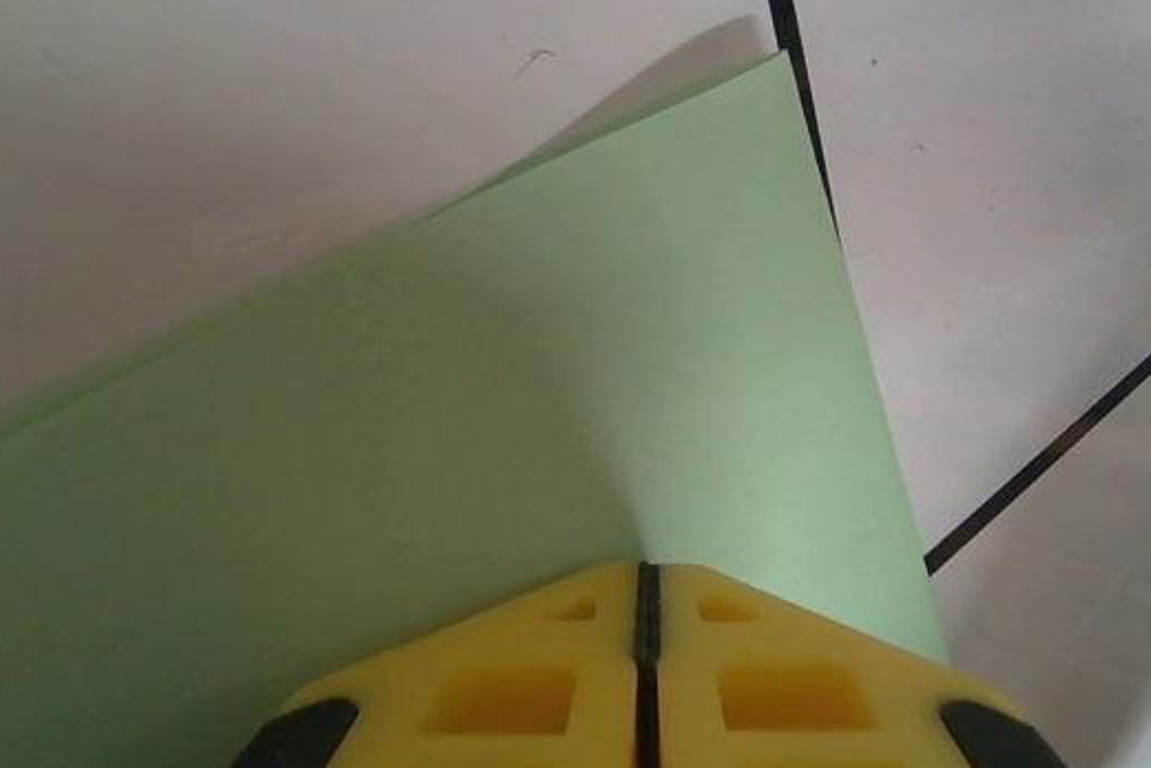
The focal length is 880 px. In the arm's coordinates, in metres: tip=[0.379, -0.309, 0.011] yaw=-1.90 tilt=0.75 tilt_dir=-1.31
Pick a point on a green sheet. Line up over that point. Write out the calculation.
Green sheet: pixel (603, 359)
Spot straight below the gripper: (635, 597)
Error right in the picture ≈ -0.005 m
Error up in the picture ≈ 0.027 m
Picture right, in the arm's axes = (cos(yaw), sin(yaw)) = (cos(-1.90), sin(-1.90)) = (-0.323, -0.946)
Picture up, in the arm's axes = (-sin(yaw), cos(yaw)) = (0.946, -0.323)
Move = error right · picture right + error up · picture up = -0.005 · (-0.323, -0.946) + 0.027 · (0.946, -0.323) = (0.027, -0.004) m
Target = tip + move = (0.379, -0.309) + (0.027, -0.004) = (0.406, -0.313) m
Length of the move = √(0.027² + (-0.004)²) = 0.027 m
Lined up before moving (within 0.02 m)? 0.027 ≥ 0.02, so no
